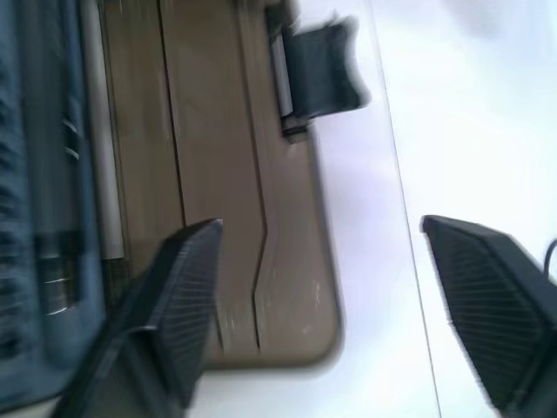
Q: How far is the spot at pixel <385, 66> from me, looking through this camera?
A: Approx. 29.9 centimetres
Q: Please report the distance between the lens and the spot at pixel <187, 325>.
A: Approx. 7.1 centimetres
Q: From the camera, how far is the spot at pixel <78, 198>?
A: Approx. 14.9 centimetres
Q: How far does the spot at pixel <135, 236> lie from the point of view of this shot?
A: Approx. 16.2 centimetres
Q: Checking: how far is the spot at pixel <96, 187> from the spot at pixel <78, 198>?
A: Approx. 1.0 centimetres
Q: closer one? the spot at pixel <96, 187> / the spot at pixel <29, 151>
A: The spot at pixel <29, 151>
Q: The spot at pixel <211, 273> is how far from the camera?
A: Approx. 9.3 centimetres
